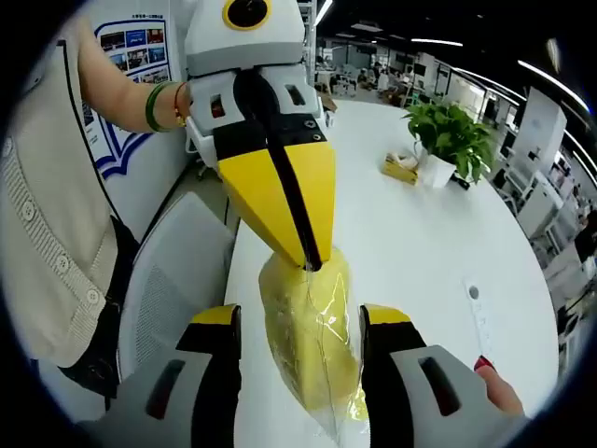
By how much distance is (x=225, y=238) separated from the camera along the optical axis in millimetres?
445

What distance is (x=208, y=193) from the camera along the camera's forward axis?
185.6 centimetres

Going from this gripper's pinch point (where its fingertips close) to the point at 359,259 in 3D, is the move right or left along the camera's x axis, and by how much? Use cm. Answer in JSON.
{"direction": "right", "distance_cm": 12.3}

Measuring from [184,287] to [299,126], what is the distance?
0.363 m

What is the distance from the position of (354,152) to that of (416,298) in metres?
0.617

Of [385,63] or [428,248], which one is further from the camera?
[385,63]

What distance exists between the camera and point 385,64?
13.197ft

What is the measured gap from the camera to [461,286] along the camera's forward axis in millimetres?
353

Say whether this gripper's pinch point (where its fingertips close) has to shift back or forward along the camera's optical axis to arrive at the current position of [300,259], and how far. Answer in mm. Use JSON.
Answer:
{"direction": "back", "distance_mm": 56}

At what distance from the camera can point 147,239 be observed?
27.2 cm

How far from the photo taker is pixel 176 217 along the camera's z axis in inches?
12.95

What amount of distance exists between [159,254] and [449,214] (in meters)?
0.795

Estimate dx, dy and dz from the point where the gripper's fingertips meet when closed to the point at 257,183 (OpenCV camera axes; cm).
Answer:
(-2.8, -7.0, -5.1)

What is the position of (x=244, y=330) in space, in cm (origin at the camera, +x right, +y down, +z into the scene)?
(-10.3, 20.6, 31.8)

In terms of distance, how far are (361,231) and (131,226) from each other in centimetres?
170.1

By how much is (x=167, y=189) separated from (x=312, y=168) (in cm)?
221.4

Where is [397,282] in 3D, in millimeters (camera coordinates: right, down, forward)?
(216, 135, 381)

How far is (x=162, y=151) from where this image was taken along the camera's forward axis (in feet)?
5.152

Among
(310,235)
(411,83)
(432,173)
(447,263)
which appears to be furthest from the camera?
(411,83)

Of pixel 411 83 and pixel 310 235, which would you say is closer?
pixel 310 235

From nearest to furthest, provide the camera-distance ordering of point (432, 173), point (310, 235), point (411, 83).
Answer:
point (310, 235), point (432, 173), point (411, 83)

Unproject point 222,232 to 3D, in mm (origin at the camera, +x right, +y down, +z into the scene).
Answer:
(-183, 28, 439)

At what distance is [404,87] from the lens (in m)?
4.127

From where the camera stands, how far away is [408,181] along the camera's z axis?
24.39 inches

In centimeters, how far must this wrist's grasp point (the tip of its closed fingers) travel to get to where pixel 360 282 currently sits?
29.4

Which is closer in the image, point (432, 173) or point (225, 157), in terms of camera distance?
point (225, 157)

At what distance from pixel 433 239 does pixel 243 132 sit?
0.554 meters
